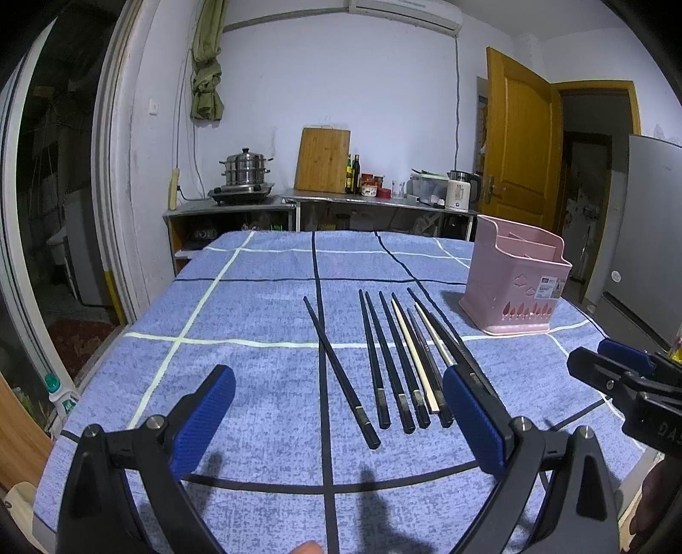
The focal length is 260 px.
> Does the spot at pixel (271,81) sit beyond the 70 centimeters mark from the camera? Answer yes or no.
yes
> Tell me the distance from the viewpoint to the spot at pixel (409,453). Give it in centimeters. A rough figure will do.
approx. 16 centimeters
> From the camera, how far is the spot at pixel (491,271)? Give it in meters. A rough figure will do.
approx. 0.29 meters
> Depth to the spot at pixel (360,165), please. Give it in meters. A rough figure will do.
approx. 1.60 meters
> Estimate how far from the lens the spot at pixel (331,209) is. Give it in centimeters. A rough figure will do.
approx. 160 centimeters
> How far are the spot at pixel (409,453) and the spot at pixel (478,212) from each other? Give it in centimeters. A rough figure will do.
approx. 160 centimeters
